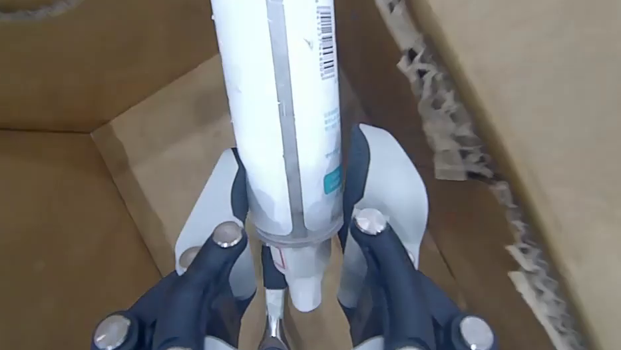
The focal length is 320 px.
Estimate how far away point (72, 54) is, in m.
0.175
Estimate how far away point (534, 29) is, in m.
0.090
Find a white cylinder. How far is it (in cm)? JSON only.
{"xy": [273, 6], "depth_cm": 8.5}
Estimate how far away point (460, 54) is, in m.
0.094
